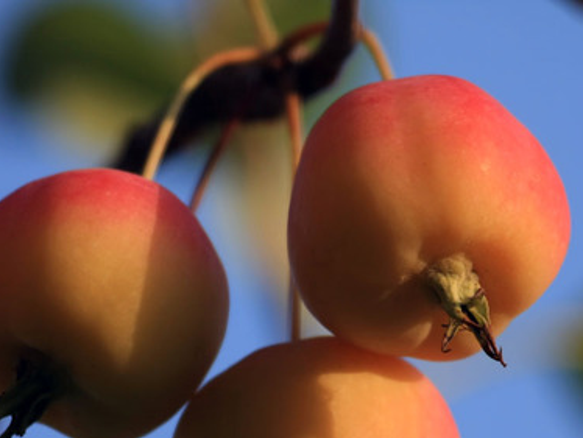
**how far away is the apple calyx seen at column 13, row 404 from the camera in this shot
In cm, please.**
That's 14.8 centimetres.

